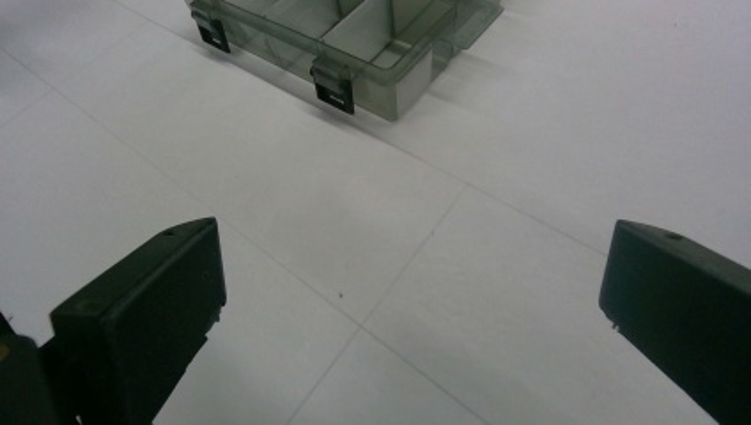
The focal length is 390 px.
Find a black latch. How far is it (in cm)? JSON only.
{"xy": [332, 75], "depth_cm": 21.3}
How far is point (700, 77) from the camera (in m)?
0.222
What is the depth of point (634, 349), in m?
0.160
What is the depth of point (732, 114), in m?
0.208
